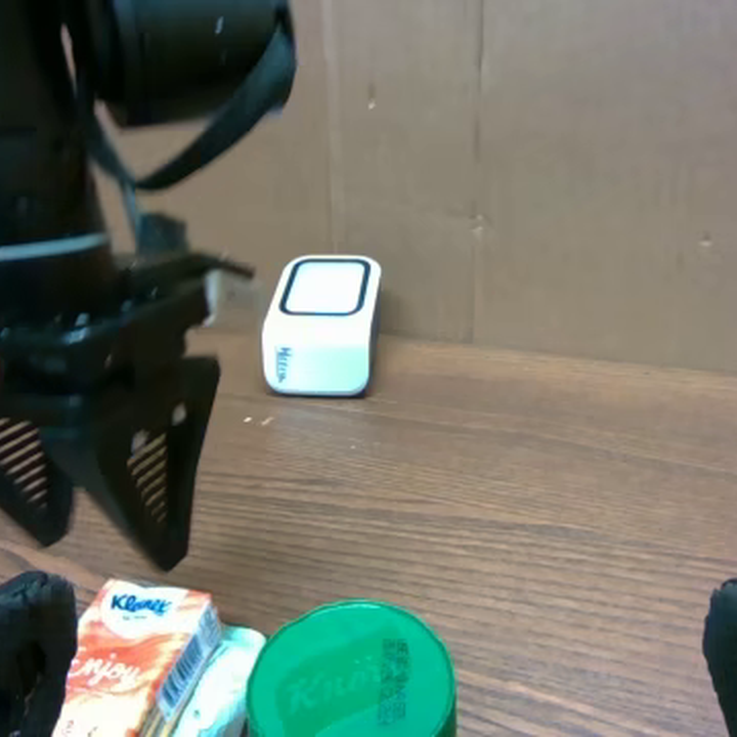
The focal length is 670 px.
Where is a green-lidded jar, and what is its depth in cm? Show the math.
Location: (353, 678)
Edge pixels: (254, 668), (451, 668)
Apparent size = 451 - 254 = 197 px
Actual size ≈ 6.2 cm
Distance = focal length × actual size / apparent size = 670 × 6.2 / 197 = 21.1 cm
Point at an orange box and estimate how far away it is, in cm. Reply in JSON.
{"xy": [148, 625], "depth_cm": 26.7}
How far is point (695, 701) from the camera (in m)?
0.288
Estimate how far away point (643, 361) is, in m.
0.601
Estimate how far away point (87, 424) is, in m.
0.193
